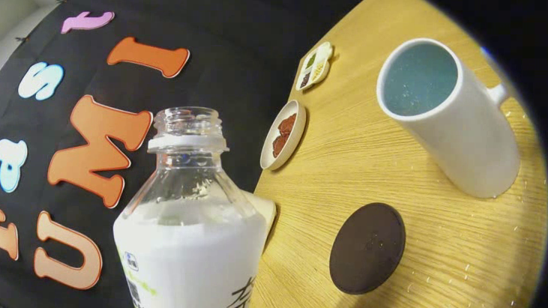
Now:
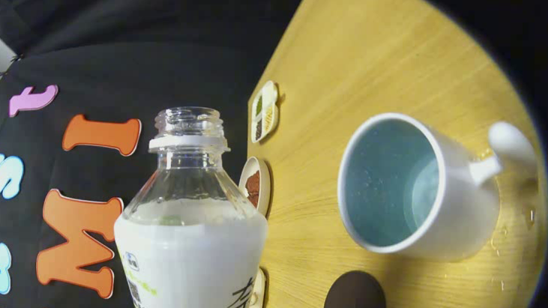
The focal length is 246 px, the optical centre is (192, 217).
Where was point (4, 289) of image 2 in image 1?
[10, 187]
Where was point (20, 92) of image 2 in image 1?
[76, 15]
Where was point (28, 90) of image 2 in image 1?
[84, 14]
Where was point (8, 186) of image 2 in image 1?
[43, 89]
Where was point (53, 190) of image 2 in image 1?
[87, 96]
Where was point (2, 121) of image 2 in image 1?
[52, 36]
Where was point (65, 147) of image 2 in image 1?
[109, 61]
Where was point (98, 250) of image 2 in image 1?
[116, 157]
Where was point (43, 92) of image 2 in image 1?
[99, 16]
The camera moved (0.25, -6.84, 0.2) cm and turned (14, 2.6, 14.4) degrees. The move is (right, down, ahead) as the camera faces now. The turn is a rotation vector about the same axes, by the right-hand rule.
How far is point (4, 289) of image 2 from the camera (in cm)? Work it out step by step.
Same point in image 1: (10, 187)
Lens distortion: too large to triangulate
Estimated depth ~ 68.1 cm
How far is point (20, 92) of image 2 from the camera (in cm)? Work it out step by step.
Same point in image 1: (76, 15)
Lens distortion: too large to triangulate
Estimated depth ~ 80.3 cm
